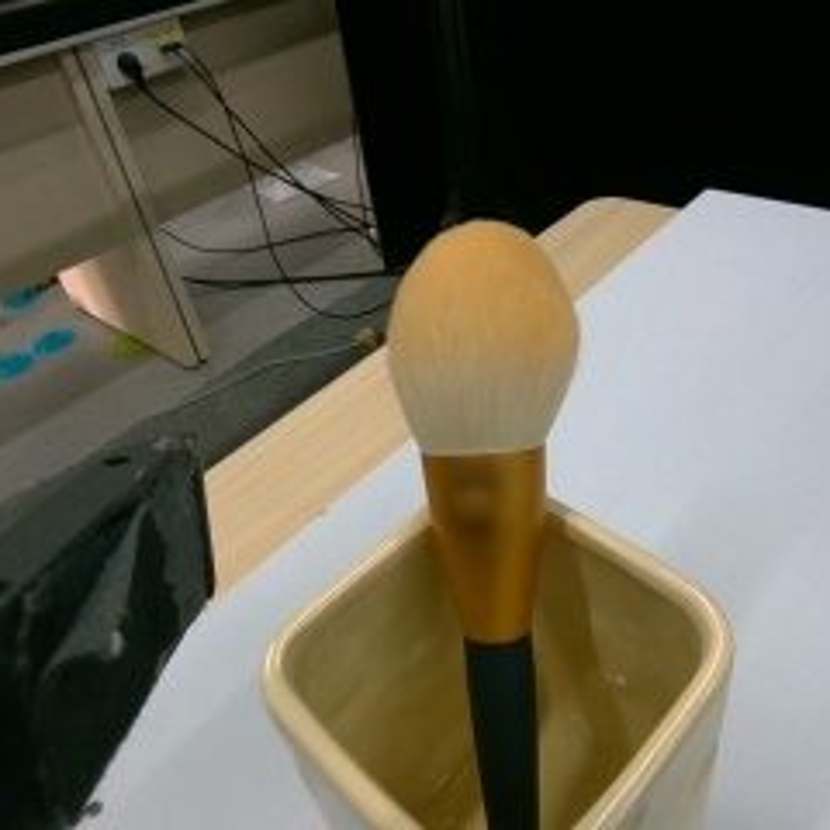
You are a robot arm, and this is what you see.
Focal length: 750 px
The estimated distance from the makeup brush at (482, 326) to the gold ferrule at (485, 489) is 37 millimeters.
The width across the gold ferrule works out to 24 millimeters.
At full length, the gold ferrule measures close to 45 millimeters.
